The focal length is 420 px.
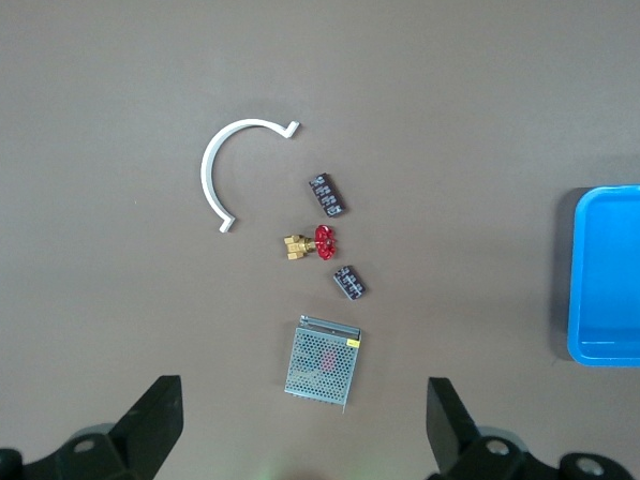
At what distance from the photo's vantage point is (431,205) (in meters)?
0.617

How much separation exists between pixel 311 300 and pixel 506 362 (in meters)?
0.321

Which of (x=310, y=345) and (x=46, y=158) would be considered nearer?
(x=310, y=345)

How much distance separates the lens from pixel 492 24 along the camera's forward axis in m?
0.570

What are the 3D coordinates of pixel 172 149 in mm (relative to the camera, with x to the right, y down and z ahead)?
(-229, -140, 649)

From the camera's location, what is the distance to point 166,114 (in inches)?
25.25

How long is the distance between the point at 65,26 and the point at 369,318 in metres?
0.646

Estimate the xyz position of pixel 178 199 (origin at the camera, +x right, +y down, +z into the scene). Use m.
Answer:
(-0.223, -0.063, 0.660)

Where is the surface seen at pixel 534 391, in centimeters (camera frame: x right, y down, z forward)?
(33.9, 24.0, 64.1)

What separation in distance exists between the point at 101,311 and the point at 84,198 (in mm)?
189

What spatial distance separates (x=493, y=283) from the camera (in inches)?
24.55

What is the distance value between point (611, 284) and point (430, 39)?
447 mm

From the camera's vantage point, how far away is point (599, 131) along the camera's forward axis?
575mm

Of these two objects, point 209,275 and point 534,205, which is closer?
point 534,205

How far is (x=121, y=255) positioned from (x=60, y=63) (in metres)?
0.309

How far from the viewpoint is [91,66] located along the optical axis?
2.110ft

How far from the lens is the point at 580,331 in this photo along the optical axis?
616mm

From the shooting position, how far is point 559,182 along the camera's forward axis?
0.591 metres

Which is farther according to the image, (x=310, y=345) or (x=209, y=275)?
(x=209, y=275)

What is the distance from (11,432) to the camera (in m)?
0.760

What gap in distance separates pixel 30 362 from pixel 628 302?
0.985 m
